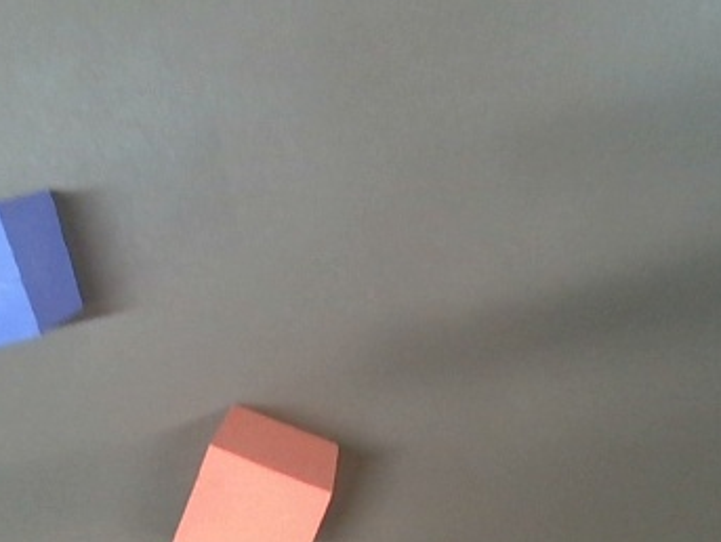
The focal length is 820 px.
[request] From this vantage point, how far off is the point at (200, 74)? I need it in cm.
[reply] 38.9
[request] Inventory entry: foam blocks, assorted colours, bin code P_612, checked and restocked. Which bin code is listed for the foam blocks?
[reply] The foam blocks are listed under bin code P_612.
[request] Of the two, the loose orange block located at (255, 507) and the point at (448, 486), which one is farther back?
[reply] point at (448, 486)
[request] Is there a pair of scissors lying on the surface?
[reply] No, there are no scissors.
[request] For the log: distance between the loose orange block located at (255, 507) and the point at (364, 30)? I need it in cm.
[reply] 22.3
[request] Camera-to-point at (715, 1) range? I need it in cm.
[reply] 38.2
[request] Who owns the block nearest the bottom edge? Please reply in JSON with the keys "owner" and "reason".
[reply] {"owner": null, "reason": "The photo can't show who owns the block."}
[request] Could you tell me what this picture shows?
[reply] A blue block and an orange-red block, both partly cut off by the edges of the picture, sit on a plain grey surface with soft shadows.
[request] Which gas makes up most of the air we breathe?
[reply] Nitrogen.
